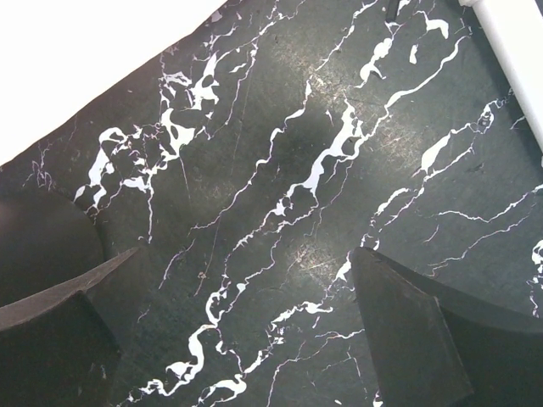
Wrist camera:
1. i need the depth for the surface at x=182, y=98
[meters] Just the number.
0.26
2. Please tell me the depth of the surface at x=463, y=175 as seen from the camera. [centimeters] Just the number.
25
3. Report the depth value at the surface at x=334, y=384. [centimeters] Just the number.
30
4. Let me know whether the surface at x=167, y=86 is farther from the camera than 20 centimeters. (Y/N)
Y
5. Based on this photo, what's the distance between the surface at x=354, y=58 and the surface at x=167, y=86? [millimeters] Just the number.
128
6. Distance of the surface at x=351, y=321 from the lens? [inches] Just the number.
11
